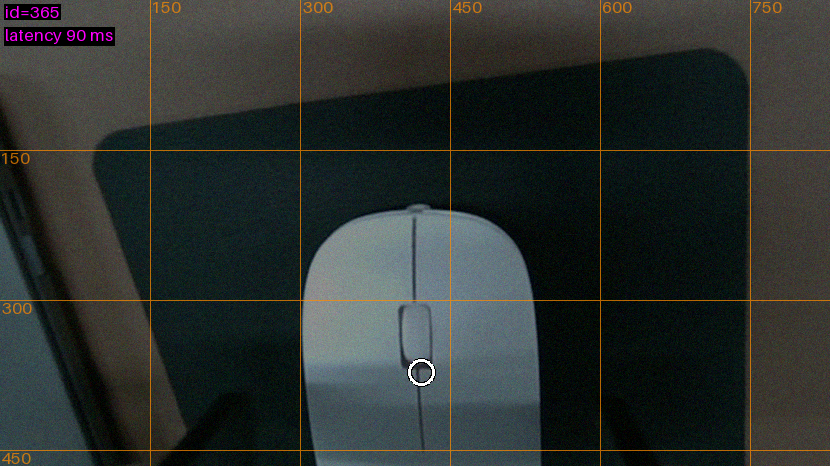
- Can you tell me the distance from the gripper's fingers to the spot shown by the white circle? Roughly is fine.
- Approx. 2 cm.
